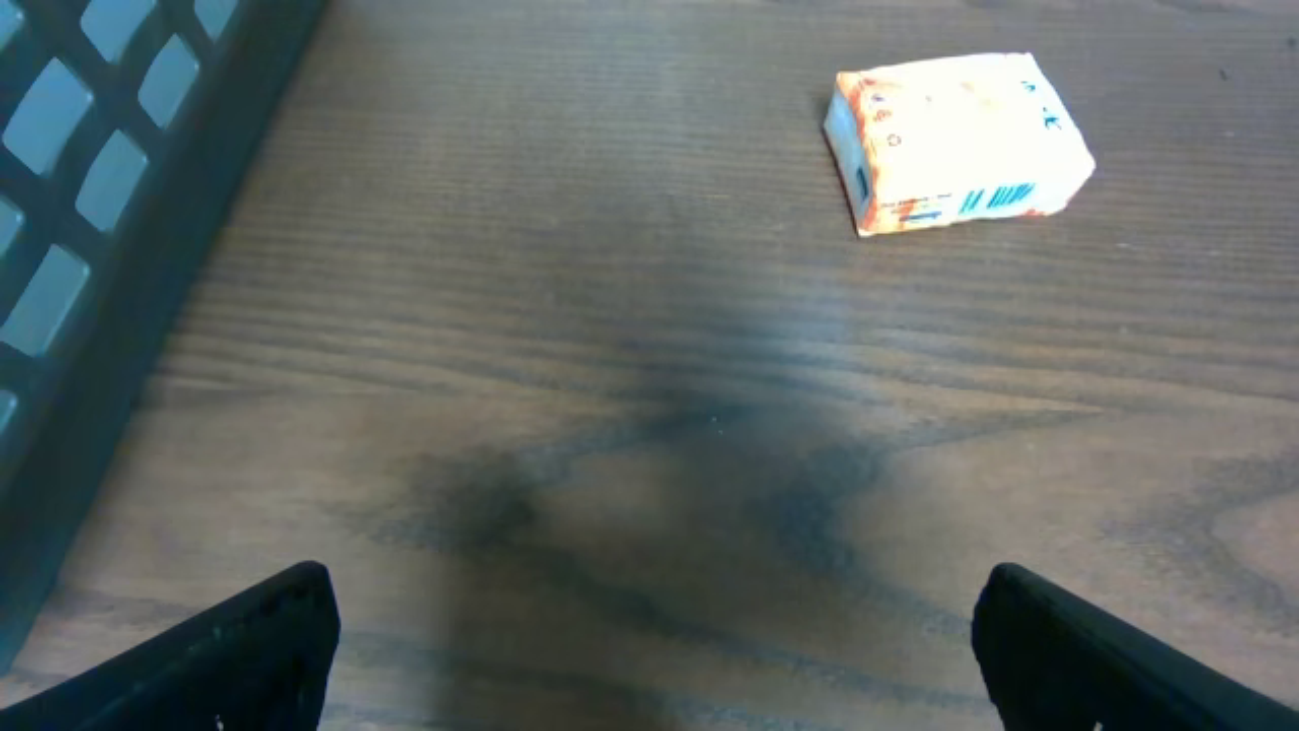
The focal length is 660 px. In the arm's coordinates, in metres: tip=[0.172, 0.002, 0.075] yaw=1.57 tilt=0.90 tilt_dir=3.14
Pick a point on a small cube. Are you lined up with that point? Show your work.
Small cube: at (954, 135)
Spot straight below the gripper: (647, 635)
Error right in the picture ~ 0.096 m
Error up in the picture ~ 0.147 m
Picture right, in the arm's axes = (cos(yaw), sin(yaw)) = (cos(1.57), sin(1.57)) = (0.001, 1.000)
Picture up, in the arm's axes = (-sin(yaw), cos(yaw)) = (-1.000, 0.001)
Move = error right * picture right + error up * picture up = 0.096 * (0.001, 1.000) + 0.147 * (-1.000, 0.001) = (-0.147, 0.096) m
Goal = tip + move = (0.172, 0.002) + (-0.147, 0.096) = (0.025, 0.098) m
Distance to move = sqrt((-0.147)**2 + 0.096**2) = 0.176 m
Lined up (within 0.02 m)? 0.176 >= 0.02, so no
